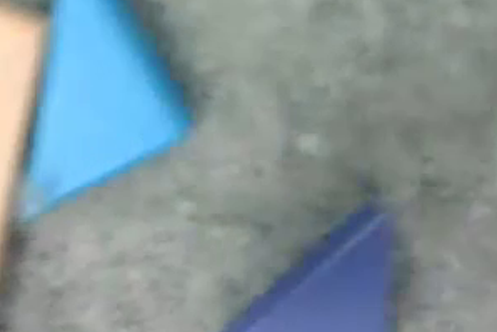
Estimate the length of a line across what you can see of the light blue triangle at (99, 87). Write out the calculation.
Real size: about 2.4 cm
Endpoints: (44, 78), (187, 103)
Size in the image = sqrt((187 - 44)^2 + (103 - 78)^2) = 145 px
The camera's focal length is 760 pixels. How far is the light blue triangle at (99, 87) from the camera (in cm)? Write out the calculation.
Distance = focal length * real size / size in the image = 760 * 2.4 / 145 = 12.6 cm
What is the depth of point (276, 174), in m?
0.136
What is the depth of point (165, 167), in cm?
13.7
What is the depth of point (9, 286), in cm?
15.0
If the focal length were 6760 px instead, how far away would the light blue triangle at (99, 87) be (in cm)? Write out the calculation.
Distance = focal length * real size / size in the image = 6760 * 2.4 / 145 = 111.9 cm
